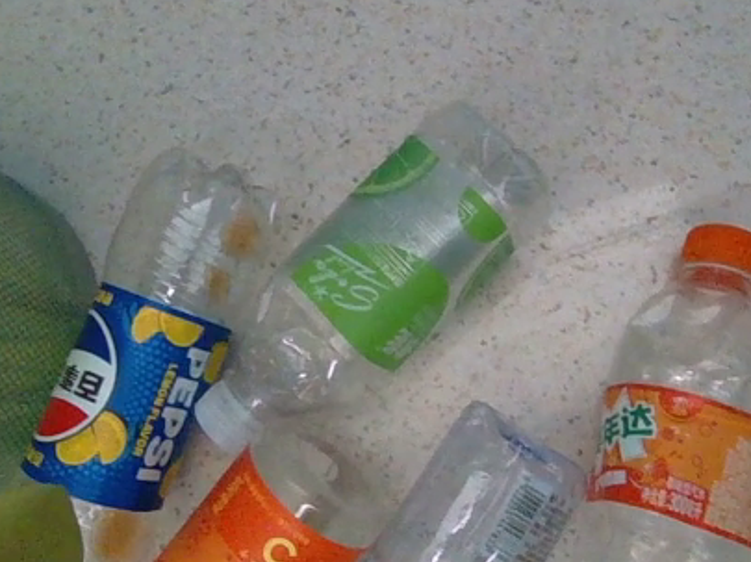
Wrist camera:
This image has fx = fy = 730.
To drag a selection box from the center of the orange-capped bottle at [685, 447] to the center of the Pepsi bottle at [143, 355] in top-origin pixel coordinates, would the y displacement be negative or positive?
negative
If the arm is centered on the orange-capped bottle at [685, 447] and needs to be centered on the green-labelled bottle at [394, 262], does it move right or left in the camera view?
left
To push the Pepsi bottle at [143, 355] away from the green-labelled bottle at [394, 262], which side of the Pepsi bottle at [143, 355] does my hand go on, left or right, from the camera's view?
right
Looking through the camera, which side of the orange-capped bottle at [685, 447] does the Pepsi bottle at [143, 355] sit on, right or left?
left
